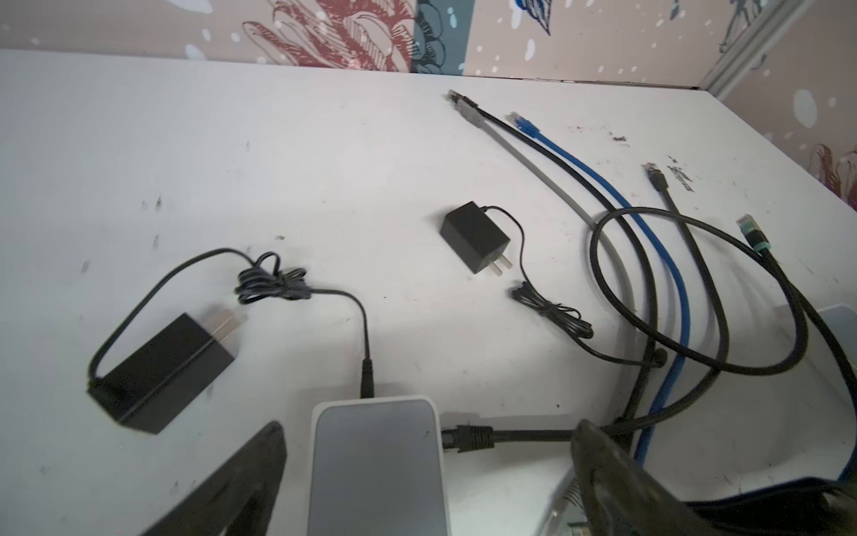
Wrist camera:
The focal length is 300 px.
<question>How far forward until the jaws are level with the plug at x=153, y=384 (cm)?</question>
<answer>About 4.6 centimetres.</answer>
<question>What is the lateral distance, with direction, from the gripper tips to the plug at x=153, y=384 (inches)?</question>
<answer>Something like 5.2 inches to the left.</answer>
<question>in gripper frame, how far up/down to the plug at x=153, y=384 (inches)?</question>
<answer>Move 1.1 inches down.</answer>
